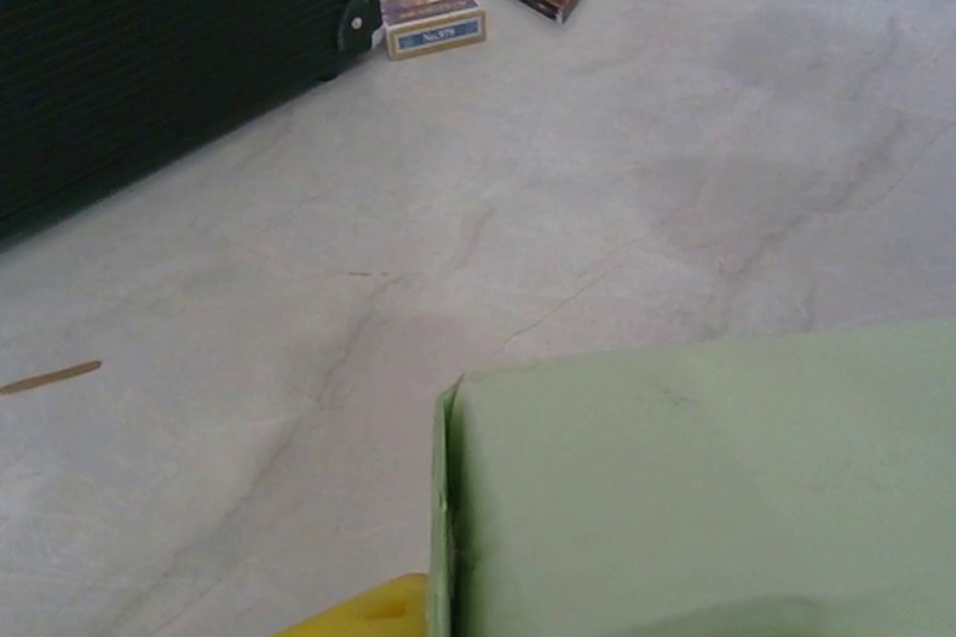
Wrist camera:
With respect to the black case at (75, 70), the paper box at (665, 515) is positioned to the right in the frame.
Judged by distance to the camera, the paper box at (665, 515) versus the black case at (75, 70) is closer.
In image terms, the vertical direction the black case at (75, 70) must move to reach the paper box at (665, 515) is down.
